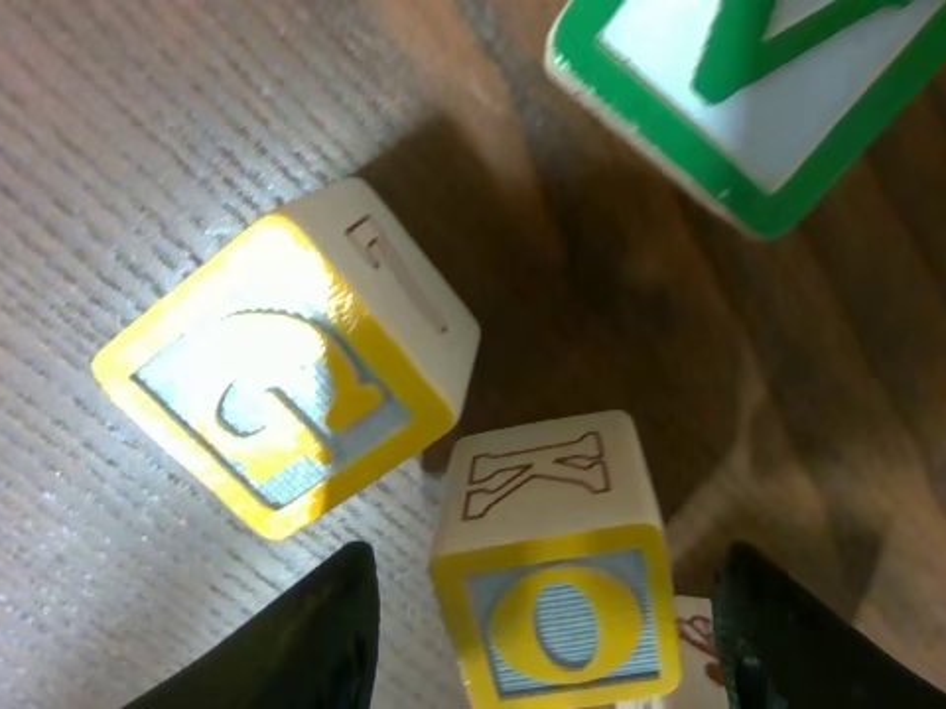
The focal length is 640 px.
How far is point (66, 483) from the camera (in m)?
0.11
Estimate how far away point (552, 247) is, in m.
0.10
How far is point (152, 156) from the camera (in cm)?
9.0
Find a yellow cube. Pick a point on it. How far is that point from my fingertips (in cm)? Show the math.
Where the fingertips would meet: pixel (533, 581), depth: about 9.5 cm
Yellow cube: pixel (288, 373), depth: about 6.9 cm
Forward = object depth - fingertip depth = 6.9 - 9.5 = -2.6 cm
Right of the fingertips: about -2.6 cm
Down from the fingertips: about -3.2 cm
Straight-line distance = sqrt(forward^2 + right^2 + down^2) = sqrt((-2.6)^2 + (-2.6)^2 + (-3.2)^2) = 4.9 cm
